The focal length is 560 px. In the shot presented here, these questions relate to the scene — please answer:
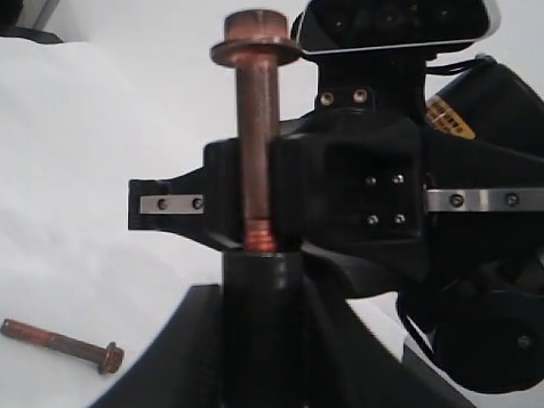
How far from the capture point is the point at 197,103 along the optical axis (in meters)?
0.743

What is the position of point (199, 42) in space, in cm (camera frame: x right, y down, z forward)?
(-9.5, -21.2, 72.8)

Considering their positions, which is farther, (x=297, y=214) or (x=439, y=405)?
(x=297, y=214)

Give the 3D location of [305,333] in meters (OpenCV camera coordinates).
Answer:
(0.006, 0.024, 0.107)

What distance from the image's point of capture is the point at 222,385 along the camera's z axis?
0.364 ft

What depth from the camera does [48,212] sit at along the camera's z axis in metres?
0.441

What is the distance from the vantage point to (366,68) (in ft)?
0.611

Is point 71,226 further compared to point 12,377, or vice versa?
point 71,226

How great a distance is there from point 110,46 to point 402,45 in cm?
68.0

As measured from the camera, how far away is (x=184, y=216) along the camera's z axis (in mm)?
180

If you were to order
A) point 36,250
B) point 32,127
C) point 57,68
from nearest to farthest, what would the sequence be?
point 36,250 → point 32,127 → point 57,68

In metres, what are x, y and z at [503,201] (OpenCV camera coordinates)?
(0.062, -0.001, 0.156)

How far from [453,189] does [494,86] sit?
45 millimetres

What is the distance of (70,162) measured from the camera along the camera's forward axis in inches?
20.44

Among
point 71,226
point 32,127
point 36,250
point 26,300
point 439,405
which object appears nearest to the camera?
point 439,405

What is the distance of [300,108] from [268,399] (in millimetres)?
613

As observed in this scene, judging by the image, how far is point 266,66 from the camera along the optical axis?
0.110m

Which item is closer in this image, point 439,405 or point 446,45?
point 439,405

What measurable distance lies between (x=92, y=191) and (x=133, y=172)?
0.284 feet

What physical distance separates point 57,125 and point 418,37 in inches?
18.37

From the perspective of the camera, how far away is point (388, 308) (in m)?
0.725

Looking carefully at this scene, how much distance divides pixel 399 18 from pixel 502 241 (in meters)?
0.075

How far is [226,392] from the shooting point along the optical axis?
11.0cm
